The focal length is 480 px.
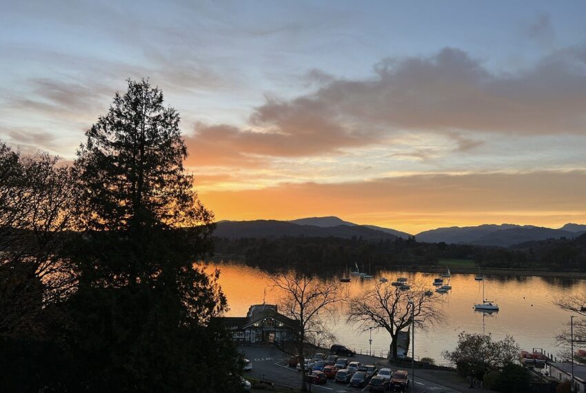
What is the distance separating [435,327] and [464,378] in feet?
95.2

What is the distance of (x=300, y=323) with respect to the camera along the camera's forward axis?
35.7 m

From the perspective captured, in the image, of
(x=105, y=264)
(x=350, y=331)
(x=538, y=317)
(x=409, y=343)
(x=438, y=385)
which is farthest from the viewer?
(x=538, y=317)

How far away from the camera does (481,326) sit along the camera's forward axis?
67250 mm

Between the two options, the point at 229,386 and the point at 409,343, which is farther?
the point at 409,343

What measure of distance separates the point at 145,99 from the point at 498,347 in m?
34.8

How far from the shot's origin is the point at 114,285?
1728 cm

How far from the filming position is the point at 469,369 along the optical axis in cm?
3825

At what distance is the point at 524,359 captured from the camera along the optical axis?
4678cm

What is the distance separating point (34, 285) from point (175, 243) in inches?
213

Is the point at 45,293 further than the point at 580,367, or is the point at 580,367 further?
the point at 580,367

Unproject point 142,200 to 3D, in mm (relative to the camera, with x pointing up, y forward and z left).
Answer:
(-172, 18344, 5777)

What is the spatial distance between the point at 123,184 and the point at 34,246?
15.0 feet

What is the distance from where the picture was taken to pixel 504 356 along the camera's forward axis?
3947cm

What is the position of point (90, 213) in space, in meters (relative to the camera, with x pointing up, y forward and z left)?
(-0.64, 18.09, 7.65)

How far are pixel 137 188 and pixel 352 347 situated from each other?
41789 millimetres

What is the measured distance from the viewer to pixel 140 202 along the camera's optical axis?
18.2m

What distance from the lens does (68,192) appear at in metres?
20.5

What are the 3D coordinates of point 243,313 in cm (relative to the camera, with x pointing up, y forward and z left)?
(-1693, 6931, 724)

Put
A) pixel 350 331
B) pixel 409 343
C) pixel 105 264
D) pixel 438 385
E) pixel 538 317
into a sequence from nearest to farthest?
pixel 105 264
pixel 438 385
pixel 409 343
pixel 350 331
pixel 538 317

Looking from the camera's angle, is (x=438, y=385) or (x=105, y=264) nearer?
(x=105, y=264)

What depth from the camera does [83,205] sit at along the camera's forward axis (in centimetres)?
1827

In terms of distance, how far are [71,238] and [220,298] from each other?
6.36m
